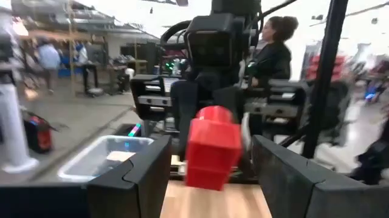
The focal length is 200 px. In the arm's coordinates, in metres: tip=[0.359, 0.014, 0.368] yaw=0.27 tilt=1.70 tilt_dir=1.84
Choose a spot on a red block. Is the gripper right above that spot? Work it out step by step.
Red block: pixel (211, 147)
Going straight down, the gripper lands at: (214, 145)
Offset right in the image ~ -0.001 m
Offset up in the image ~ -0.001 m
Image right, in the arm's axes = (cos(yaw), sin(yaw)) = (cos(0.27), sin(0.27)) = (0.964, 0.267)
Image up, in the arm's axes = (-sin(yaw), cos(yaw)) = (-0.267, 0.964)
Move = offset right * image right + offset up * image up = -0.001 * (0.964, 0.267) + (-0.001) * (-0.267, 0.964) = (-0.001, -0.001) m
Target = tip + move = (0.359, 0.014) + (-0.001, -0.001) = (0.358, 0.013) m
Distance to move = sqrt((-0.001)**2 + (-0.001)**2) = 0.001 m
Lined up (within 0.02 m)? 0.001 < 0.02, so yes
